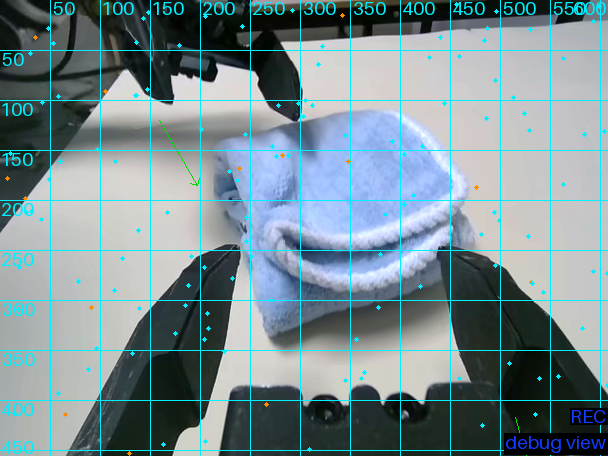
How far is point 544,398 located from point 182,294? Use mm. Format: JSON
{"result_mm": 80}

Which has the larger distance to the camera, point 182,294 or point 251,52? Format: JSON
{"result": "point 251,52"}

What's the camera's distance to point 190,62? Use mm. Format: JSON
{"result_mm": 245}

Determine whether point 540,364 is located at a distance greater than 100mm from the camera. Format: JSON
{"result": false}

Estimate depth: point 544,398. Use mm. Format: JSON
{"result_mm": 73}

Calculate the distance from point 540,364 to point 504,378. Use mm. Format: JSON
{"result_mm": 9}

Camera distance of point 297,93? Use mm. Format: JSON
{"result_mm": 224}

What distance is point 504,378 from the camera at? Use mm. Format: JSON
{"result_mm": 80}

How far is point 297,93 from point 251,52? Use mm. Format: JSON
{"result_mm": 62}

